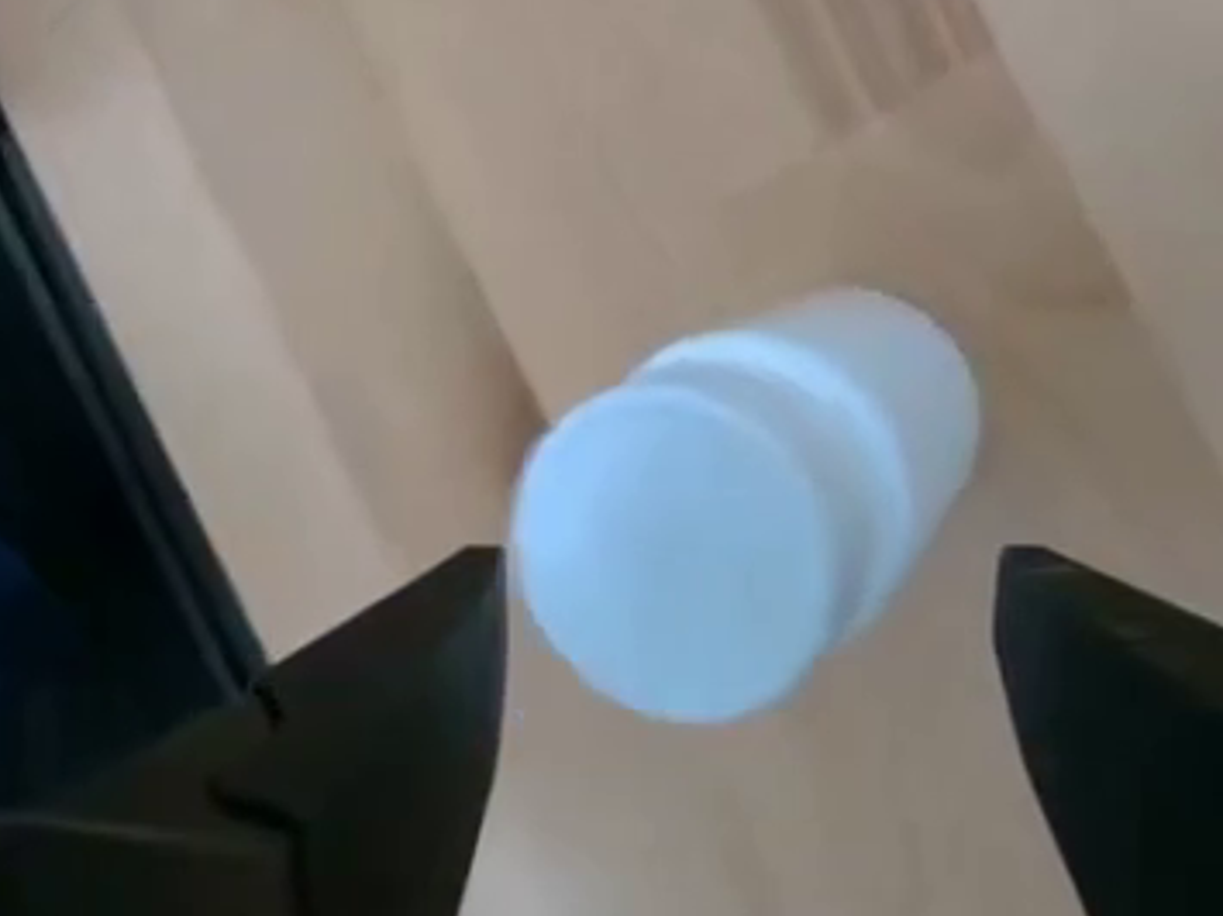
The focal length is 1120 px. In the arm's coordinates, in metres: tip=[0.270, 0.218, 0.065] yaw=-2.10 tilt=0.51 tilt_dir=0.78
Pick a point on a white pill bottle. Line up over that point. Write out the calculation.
White pill bottle: at (738, 501)
Where the gripper would land: (746, 587)
Gap right in the image ≈ 0.000 m
Gap up in the image ≈ 0.009 m
Image right, in the arm's axes = (cos(yaw), sin(yaw)) = (cos(-2.10), sin(-2.10)) = (-0.505, -0.863)
Image up, in the arm's axes = (-sin(yaw), cos(yaw)) = (0.863, -0.505)
Move = gap right × image right + gap up × image up = 0.000 × (-0.505, -0.863) + 0.009 × (0.863, -0.505) = (0.008, -0.005) m
New position = tip + move = (0.270, 0.218) + (0.008, -0.005) = (0.278, 0.213) m
Length of the move = √(0.008² + (-0.005)²) = 0.009 m
Lined up before the move (within 0.02 m)? 0.009 < 0.02, so yes
